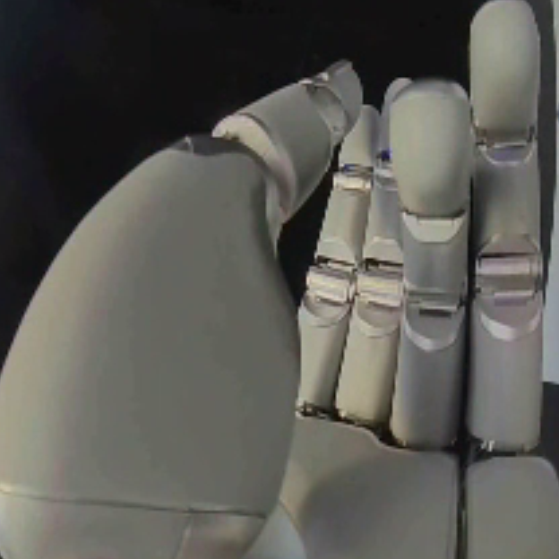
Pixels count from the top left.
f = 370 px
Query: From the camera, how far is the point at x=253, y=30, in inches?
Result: 27.8
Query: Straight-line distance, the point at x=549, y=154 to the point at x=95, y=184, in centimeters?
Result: 81.9
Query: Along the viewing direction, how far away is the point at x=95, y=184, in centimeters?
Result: 74.7
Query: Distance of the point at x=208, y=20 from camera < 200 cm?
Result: Yes
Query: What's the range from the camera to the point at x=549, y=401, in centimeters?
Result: 24.2
